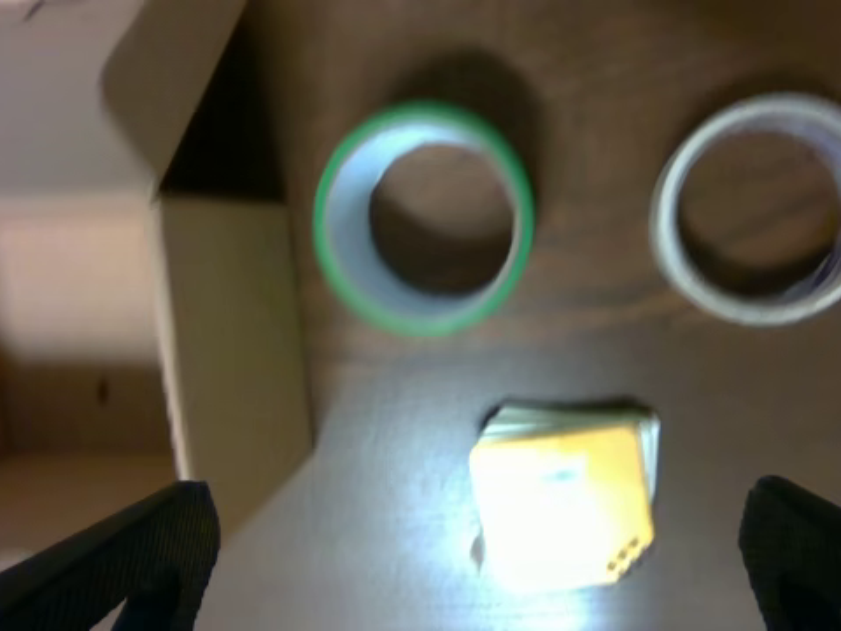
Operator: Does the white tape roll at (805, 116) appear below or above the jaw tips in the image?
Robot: Above
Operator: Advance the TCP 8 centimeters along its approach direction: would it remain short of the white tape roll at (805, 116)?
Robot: Yes
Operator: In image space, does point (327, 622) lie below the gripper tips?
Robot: Yes
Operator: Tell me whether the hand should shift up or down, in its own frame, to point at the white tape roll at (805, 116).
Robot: Up
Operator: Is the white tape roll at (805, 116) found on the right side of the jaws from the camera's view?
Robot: Yes
